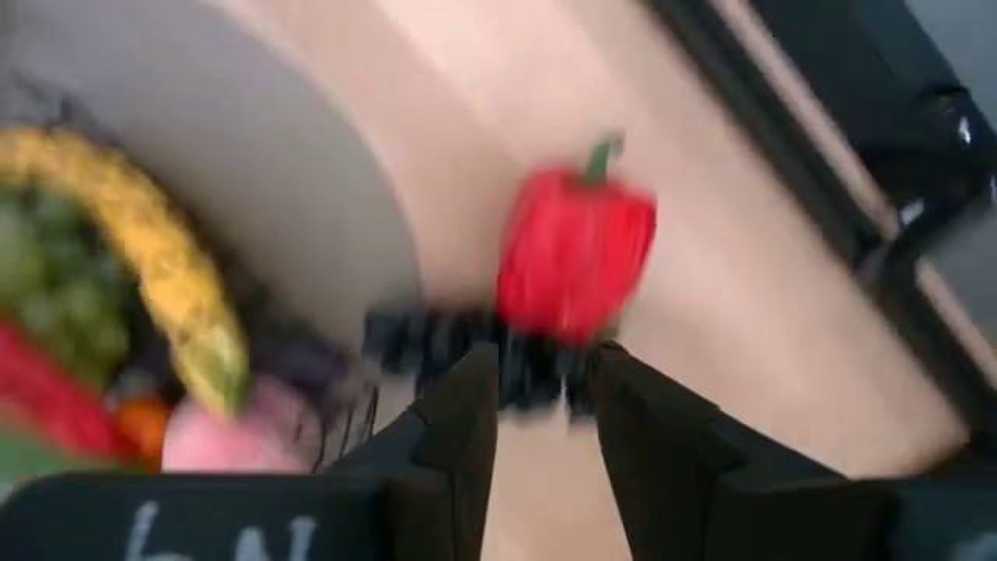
**the red pepper located at column 580, row 231, width
[a] 145 mm
[b] 31 mm
[c] 67 mm
[d] 14 mm**
c

**How long do you think the red pepper located at column 580, row 231 is?
[a] 108 mm
[b] 197 mm
[c] 59 mm**
a

